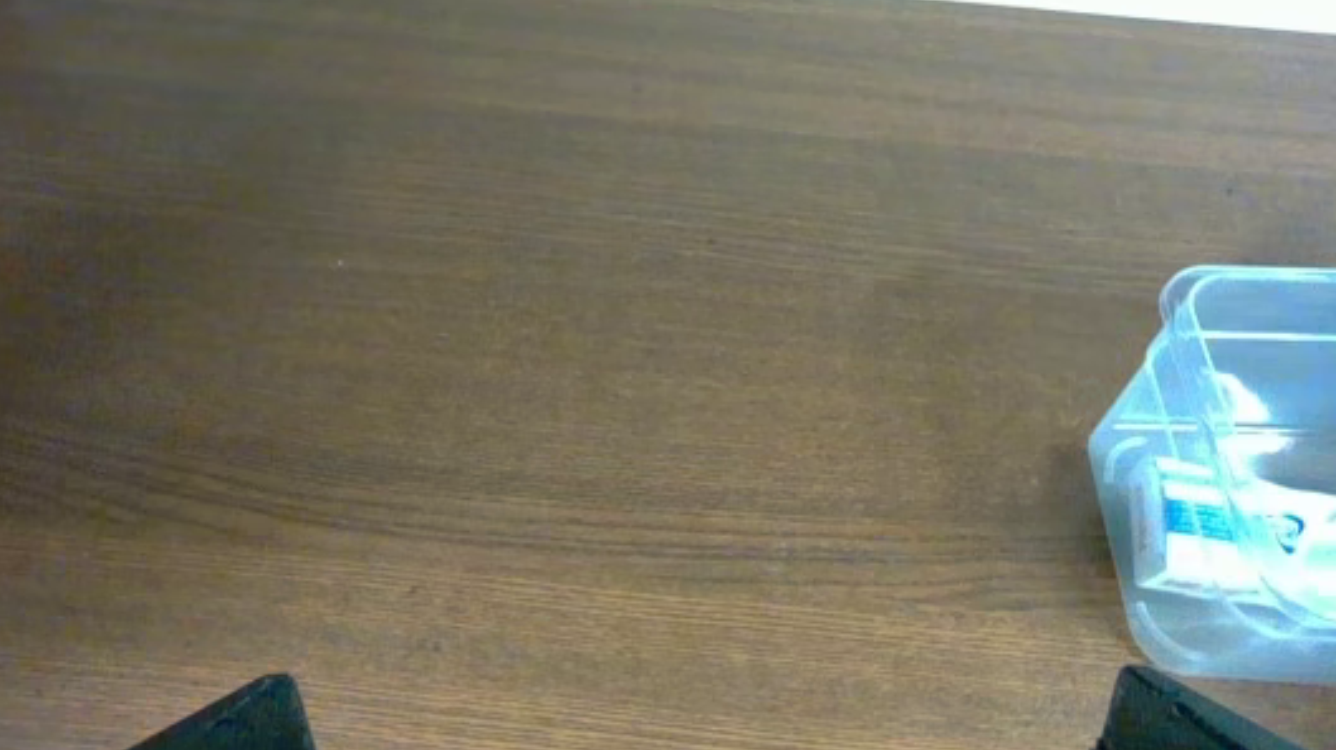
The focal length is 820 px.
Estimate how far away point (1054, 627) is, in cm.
32.8
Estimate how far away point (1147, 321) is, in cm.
41.1
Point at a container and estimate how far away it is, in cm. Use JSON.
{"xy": [1327, 385], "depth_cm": 35.1}
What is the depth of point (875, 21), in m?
0.533
